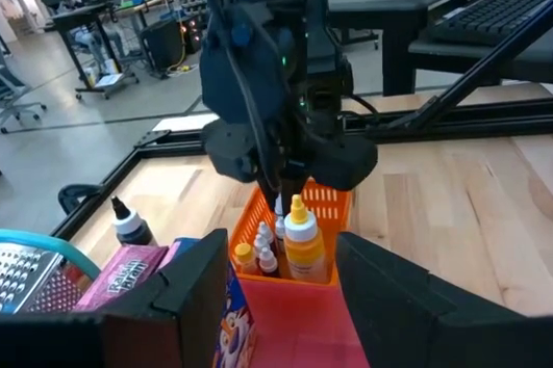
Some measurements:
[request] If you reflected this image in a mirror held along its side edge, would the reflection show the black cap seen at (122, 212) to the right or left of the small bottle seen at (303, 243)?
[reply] right
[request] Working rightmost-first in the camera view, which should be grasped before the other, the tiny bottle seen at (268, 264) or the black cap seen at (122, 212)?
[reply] the tiny bottle
